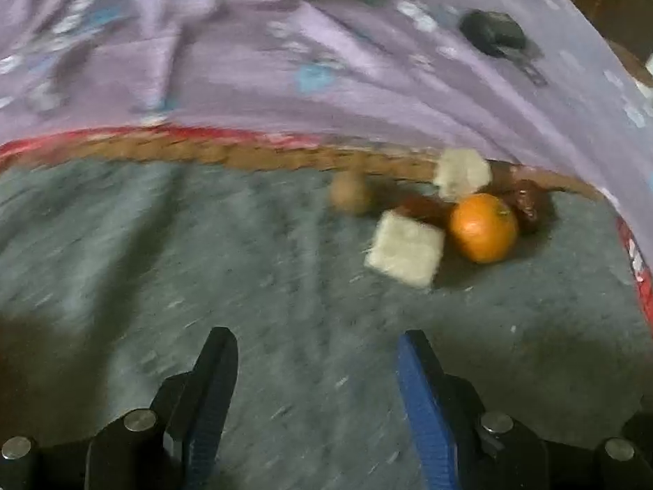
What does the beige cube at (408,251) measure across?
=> ~2.9 cm.
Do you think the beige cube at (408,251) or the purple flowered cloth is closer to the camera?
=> The beige cube.
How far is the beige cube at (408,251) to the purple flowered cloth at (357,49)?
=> ~17.4 cm.
